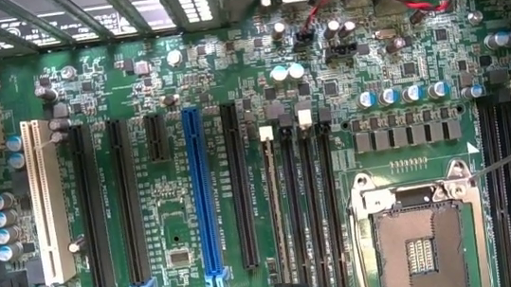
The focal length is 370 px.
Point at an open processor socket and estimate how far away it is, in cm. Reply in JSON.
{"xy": [421, 251], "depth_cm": 21.3}
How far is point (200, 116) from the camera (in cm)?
20.6
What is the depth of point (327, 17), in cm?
20.9
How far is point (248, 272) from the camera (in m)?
0.21
